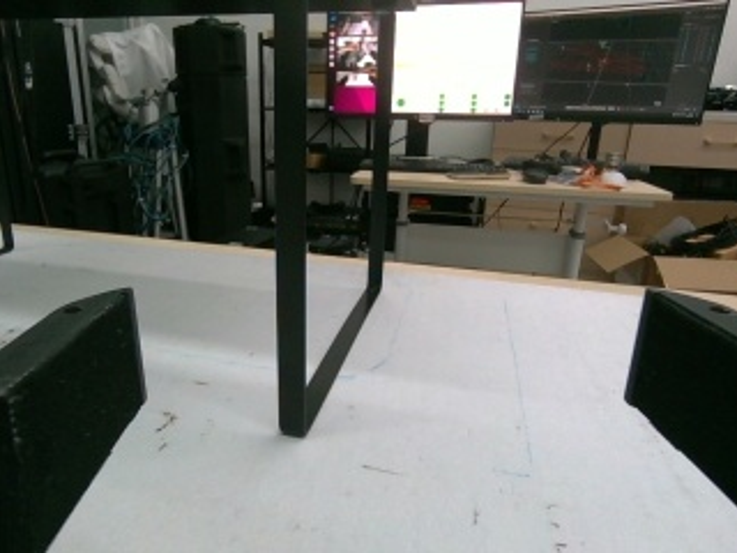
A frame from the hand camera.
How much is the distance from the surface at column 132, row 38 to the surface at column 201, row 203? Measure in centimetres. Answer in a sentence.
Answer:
As the crow flies, the surface at column 132, row 38 to the surface at column 201, row 203 is 83.5 centimetres.
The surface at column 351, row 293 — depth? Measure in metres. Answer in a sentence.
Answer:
The surface at column 351, row 293 sits 0.390 metres from the camera.
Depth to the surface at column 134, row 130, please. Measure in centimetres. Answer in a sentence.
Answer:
The surface at column 134, row 130 has a depth from the camera of 226.5 centimetres.
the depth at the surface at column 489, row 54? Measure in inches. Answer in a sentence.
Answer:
From the viewpoint of this photo, the surface at column 489, row 54 is 60.2 inches away.
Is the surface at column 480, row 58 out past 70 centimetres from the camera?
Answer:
Yes.
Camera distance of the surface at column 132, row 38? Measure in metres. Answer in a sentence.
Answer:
In camera coordinates, the surface at column 132, row 38 has a depth of 2.292 metres.
